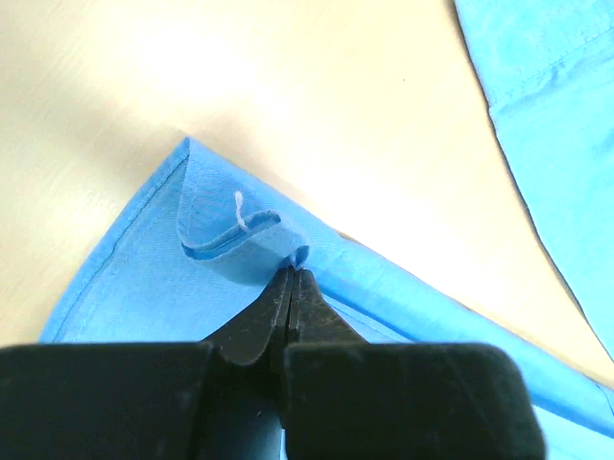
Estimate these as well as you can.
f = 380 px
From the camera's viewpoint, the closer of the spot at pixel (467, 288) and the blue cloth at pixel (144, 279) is the blue cloth at pixel (144, 279).
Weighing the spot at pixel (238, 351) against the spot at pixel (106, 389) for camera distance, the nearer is the spot at pixel (106, 389).
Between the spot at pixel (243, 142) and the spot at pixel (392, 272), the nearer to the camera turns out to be the spot at pixel (243, 142).
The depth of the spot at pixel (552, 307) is 24 cm.
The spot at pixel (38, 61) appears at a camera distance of 14 cm.
